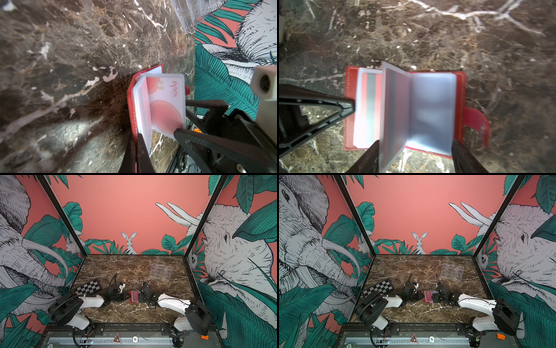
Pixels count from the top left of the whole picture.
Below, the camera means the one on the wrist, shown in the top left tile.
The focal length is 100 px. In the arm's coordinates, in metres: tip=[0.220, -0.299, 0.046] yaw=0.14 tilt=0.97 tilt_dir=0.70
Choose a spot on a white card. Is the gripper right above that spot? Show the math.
White card: at (164, 104)
Spot straight below the gripper: (112, 129)
Error right in the picture: about 0.054 m
Error up in the picture: about 0.023 m
Picture right, in the arm's axes = (cos(yaw), sin(yaw)) = (cos(0.14), sin(0.14)) = (0.990, 0.140)
Picture up, in the arm's axes = (-sin(yaw), cos(yaw)) = (-0.140, 0.990)
Move = error right * picture right + error up * picture up = 0.054 * (0.990, 0.140) + 0.023 * (-0.140, 0.990) = (0.050, 0.030) m
Goal = tip + move = (0.220, -0.299) + (0.050, 0.030) = (0.270, -0.269) m
Distance to move = sqrt(0.050^2 + 0.030^2) = 0.058 m
Lined up (within 0.02 m)? 0.058 >= 0.02, so no
